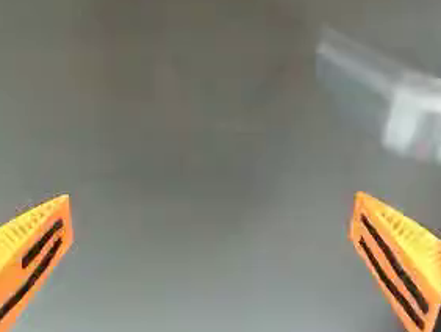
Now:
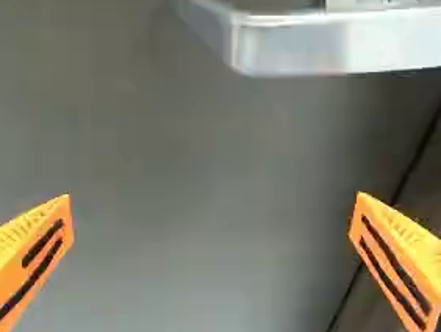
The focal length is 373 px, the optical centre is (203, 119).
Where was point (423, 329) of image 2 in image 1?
on the gripper
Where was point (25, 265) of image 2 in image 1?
on the gripper
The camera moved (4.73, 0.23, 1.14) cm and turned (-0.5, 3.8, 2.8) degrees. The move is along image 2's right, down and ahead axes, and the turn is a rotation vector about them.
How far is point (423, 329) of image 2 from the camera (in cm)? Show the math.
In image 1: it moves with the camera, so can't triangulate
Depth by eye ≈ 12.4 cm
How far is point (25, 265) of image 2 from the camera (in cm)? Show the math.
In image 1: it moves with the camera, so can't triangulate
Depth by eye ≈ 14.5 cm
